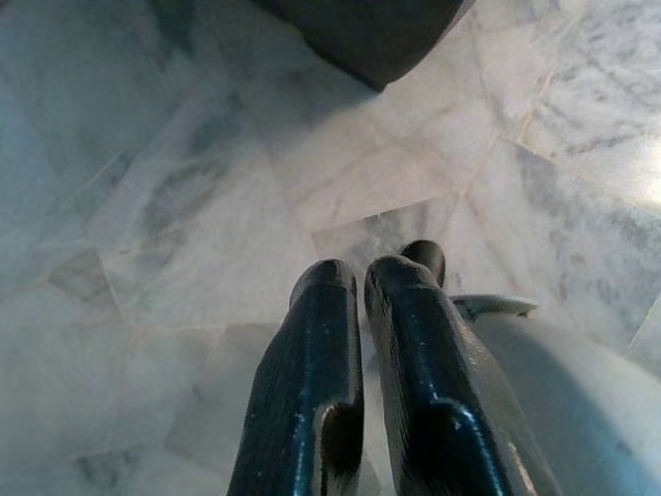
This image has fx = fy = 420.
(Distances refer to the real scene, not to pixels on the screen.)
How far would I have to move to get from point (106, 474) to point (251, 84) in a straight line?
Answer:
about 67 cm
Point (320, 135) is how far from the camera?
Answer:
about 65 cm
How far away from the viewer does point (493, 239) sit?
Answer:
about 62 cm
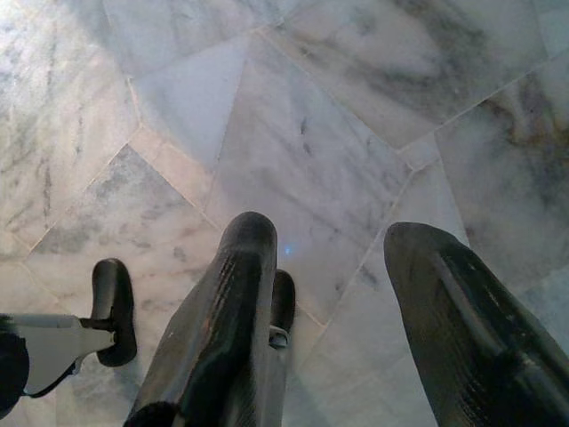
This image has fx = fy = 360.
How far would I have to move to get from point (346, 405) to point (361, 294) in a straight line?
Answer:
about 20 cm
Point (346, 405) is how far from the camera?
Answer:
about 64 cm
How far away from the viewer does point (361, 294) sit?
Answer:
about 64 cm
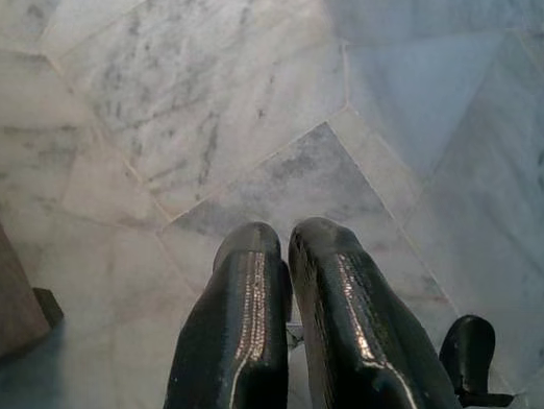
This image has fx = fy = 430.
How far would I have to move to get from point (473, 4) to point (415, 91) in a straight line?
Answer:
about 17 cm
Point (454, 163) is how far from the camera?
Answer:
about 66 cm
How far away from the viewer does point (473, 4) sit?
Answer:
about 68 cm
